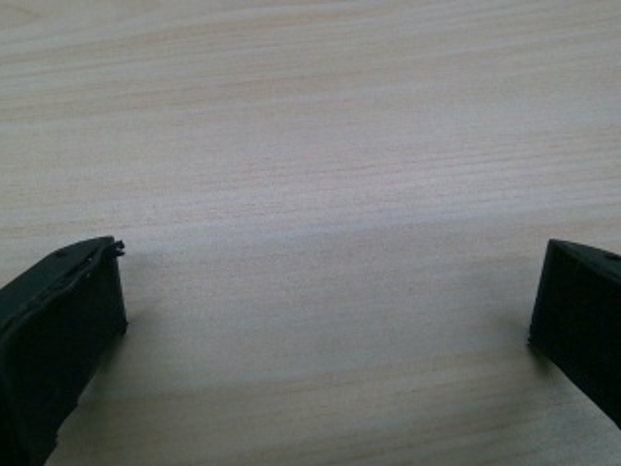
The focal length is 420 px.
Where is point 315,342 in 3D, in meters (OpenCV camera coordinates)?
(0.001, 0.027, 0.104)

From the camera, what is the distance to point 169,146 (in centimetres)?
12.5

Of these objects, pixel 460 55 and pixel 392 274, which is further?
pixel 460 55

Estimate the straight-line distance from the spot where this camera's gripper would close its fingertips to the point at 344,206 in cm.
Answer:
1.6

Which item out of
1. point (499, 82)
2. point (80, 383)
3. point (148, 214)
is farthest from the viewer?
point (499, 82)

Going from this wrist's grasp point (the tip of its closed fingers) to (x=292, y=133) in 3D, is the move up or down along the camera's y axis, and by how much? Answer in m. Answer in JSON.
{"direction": "up", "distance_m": 0.037}

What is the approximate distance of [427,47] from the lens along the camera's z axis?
14.4 centimetres

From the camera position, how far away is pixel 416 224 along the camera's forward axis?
11.7 cm

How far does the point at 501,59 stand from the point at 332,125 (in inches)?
2.52

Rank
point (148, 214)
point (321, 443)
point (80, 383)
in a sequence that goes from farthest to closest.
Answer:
point (148, 214) > point (321, 443) > point (80, 383)

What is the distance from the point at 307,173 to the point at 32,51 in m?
0.105

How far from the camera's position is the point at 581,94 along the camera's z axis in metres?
0.138

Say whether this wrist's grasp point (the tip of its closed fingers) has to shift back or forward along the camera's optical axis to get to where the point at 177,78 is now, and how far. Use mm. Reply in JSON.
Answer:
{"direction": "forward", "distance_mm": 23}

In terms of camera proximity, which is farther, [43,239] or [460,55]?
[460,55]

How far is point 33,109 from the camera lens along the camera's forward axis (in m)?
0.130

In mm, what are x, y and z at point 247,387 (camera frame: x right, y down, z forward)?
(-15, 37, 100)

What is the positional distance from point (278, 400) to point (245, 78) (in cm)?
9.8

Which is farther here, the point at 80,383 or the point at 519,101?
the point at 519,101

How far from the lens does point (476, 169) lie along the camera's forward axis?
124 mm

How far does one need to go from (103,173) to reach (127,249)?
26 millimetres

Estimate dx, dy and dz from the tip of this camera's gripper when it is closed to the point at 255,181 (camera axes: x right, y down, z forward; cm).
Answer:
(-2.0, -2.1, 0.8)

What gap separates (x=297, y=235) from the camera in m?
0.115

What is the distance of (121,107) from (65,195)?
3.4 centimetres

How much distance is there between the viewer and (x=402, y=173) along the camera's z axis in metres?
0.124

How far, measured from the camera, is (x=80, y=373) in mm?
72

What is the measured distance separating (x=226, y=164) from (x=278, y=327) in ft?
0.166

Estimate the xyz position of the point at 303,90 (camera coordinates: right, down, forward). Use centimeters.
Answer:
(-0.2, -4.6, 13.4)
